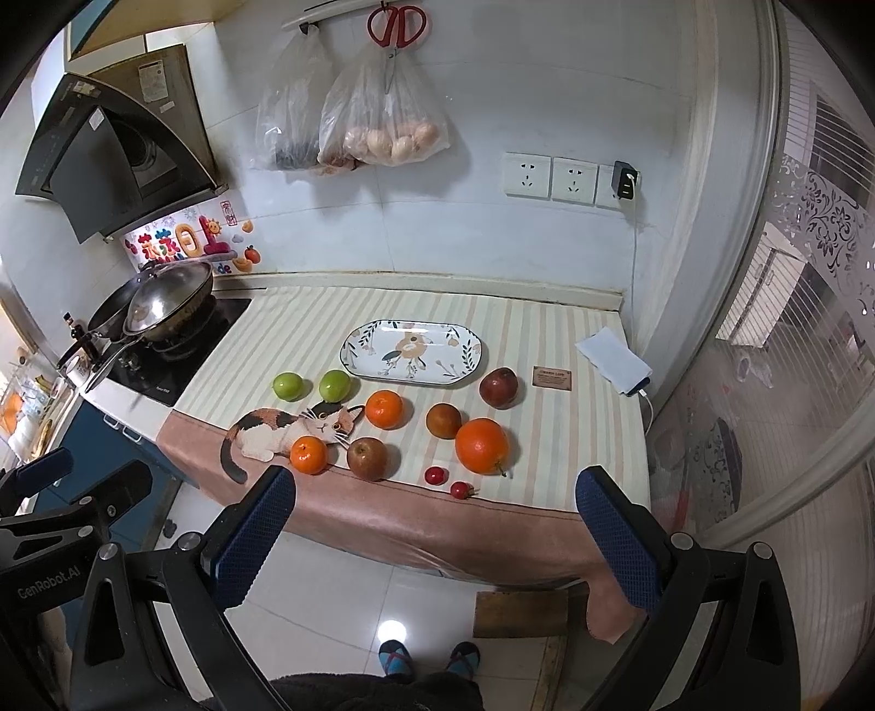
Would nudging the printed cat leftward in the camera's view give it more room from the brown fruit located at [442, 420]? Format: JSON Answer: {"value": "yes"}
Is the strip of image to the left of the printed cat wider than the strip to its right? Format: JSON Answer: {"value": "no"}
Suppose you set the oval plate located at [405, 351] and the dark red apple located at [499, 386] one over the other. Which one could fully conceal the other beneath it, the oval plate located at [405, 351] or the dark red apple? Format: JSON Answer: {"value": "the oval plate"}
